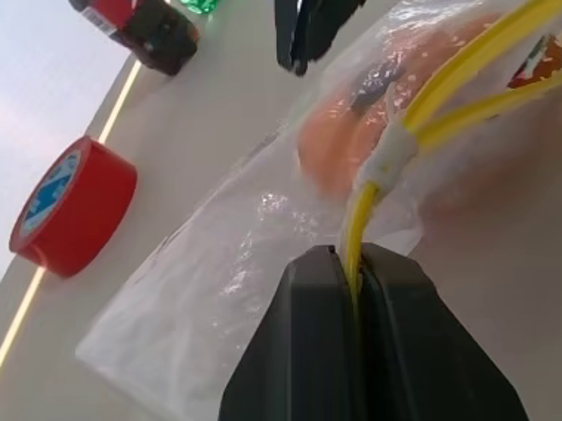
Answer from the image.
Estimate the real-world distance between the orange snack at (351, 135) and the spot at pixel (405, 319). Answer in centimeters. Say it as you would aloud. -> Fourteen centimetres
Of the spot at pixel (411, 281) and the orange snack at (351, 135), which one is farther from the camera? -> The orange snack at (351, 135)
which of the spot at pixel (55, 296) and the spot at pixel (405, 319) does the camera see from farther away -> The spot at pixel (55, 296)
Which would the camera see as farther away: the spot at pixel (509, 412) or the spot at pixel (185, 42)? -> The spot at pixel (185, 42)
